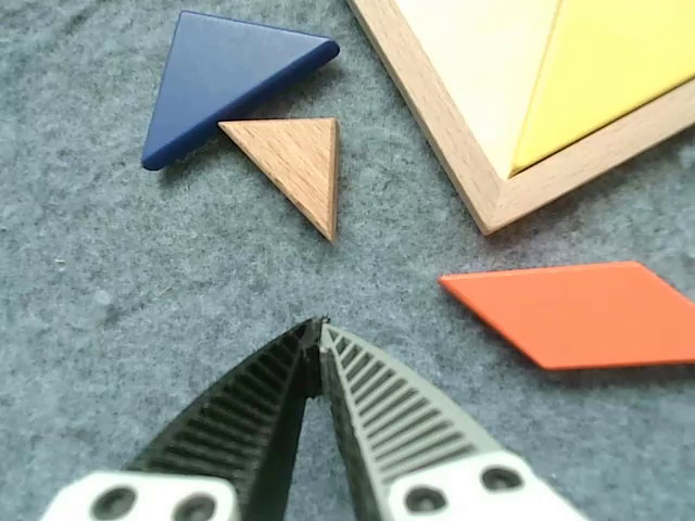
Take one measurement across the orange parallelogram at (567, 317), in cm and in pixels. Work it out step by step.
Actual span ~ 2.5 cm
Opposite edges: (565, 266), (570, 368)
Span in pixels = sqrt((570 - 565)**2 + (368 - 266)**2) = 102 px
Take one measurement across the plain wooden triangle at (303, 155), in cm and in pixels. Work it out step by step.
Actual span ~ 2.4 cm
Opposite edges: (274, 184), (338, 123)
Span in pixels = sqrt((338 - 274)**2 + (184 - 123)**2) = 88 px
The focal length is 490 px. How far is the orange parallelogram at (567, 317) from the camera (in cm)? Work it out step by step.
Depth = focal length * actual span / span in pixels = 490 * 2.5 / 102 = 12.0 cm
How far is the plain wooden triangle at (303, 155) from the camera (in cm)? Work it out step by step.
Depth = focal length * actual span / span in pixels = 490 * 2.4 / 88 = 13.4 cm
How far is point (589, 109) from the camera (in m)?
0.124
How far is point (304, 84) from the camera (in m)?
0.145
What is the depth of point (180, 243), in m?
0.146
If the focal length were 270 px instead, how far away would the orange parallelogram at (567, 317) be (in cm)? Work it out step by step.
Depth = focal length * actual span / span in pixels = 270 * 2.5 / 102 = 6.6 cm
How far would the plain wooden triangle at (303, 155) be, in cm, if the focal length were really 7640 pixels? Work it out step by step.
Depth = focal length * actual span / span in pixels = 7640 * 2.4 / 88 = 208.4 cm
